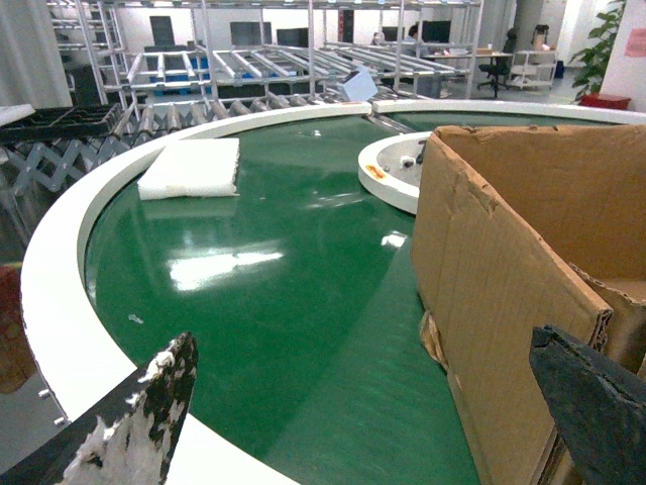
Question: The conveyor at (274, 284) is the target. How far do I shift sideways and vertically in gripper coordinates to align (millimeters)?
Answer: Left: 85 millimeters / down: 238 millimeters.

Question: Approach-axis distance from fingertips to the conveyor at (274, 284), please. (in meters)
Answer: 0.363 meters.

